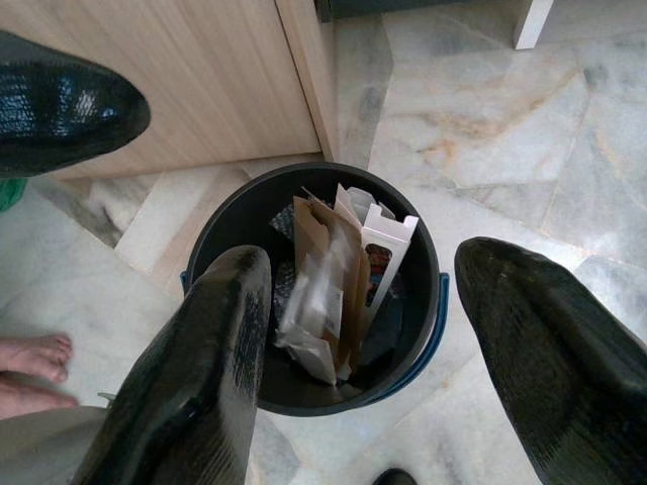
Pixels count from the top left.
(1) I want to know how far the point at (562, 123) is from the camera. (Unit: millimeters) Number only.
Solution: 767
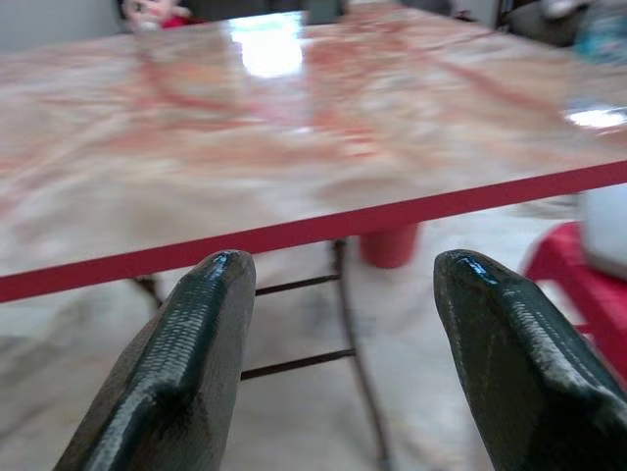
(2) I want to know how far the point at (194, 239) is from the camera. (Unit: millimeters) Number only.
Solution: 217
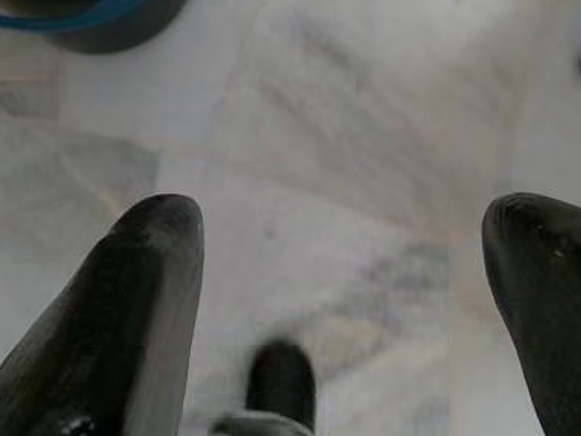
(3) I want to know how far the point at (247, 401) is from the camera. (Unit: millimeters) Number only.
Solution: 667
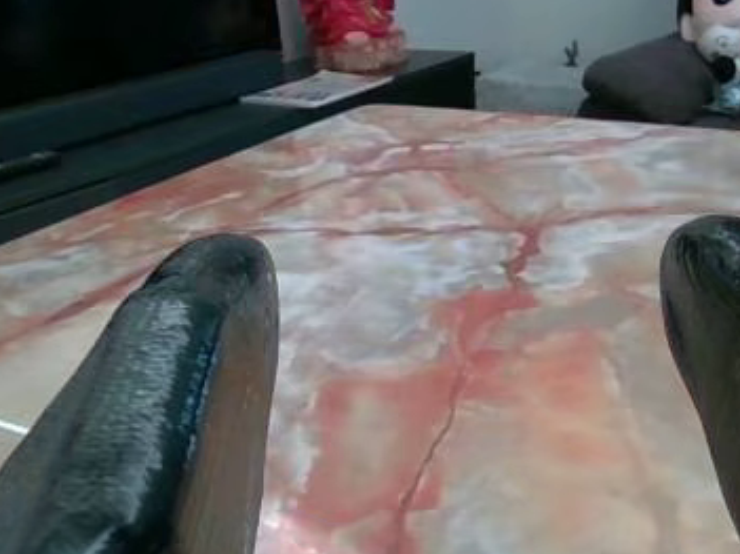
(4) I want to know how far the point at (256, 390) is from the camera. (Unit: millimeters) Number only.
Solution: 83
